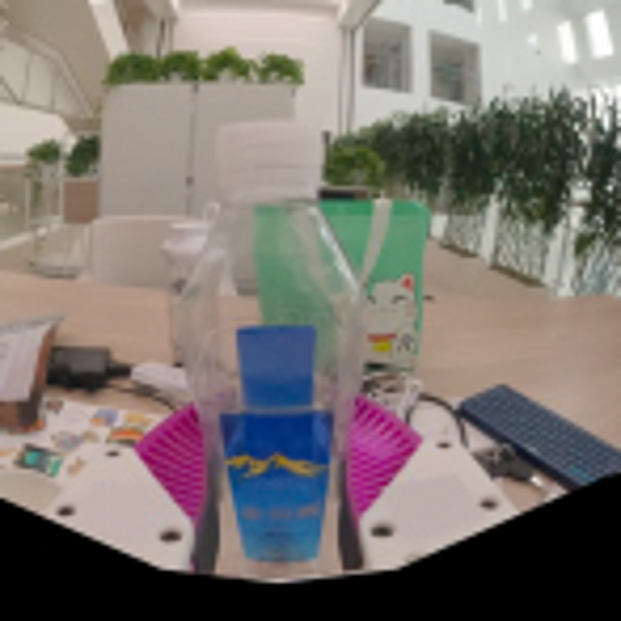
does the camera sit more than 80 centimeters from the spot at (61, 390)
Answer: No.
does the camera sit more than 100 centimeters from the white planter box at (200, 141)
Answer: Yes.
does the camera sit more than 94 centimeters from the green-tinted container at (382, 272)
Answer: No.
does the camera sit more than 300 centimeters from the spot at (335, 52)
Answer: Yes.
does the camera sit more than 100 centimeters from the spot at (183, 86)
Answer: Yes.
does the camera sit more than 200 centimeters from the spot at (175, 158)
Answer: Yes.
